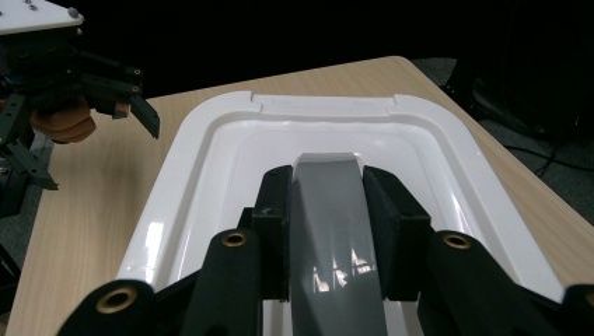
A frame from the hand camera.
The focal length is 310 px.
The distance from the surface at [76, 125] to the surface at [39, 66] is 6.8 cm.
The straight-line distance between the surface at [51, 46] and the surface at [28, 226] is 118.9 cm.
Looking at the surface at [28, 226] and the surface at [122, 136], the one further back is the surface at [28, 226].
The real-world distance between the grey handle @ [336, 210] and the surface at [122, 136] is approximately 44.3 cm.
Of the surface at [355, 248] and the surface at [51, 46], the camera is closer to the surface at [355, 248].
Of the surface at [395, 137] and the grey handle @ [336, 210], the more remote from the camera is the surface at [395, 137].
